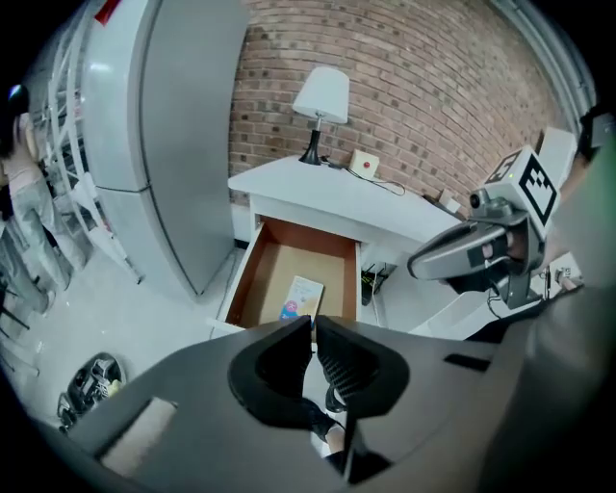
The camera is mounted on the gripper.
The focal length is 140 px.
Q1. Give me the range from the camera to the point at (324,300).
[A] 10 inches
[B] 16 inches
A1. B

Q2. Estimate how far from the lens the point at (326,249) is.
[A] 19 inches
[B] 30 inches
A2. A

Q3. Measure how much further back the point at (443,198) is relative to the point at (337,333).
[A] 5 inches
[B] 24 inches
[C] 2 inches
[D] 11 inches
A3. B

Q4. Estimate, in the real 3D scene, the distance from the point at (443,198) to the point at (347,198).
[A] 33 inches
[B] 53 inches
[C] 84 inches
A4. A

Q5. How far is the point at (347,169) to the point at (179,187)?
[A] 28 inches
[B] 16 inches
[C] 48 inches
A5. A

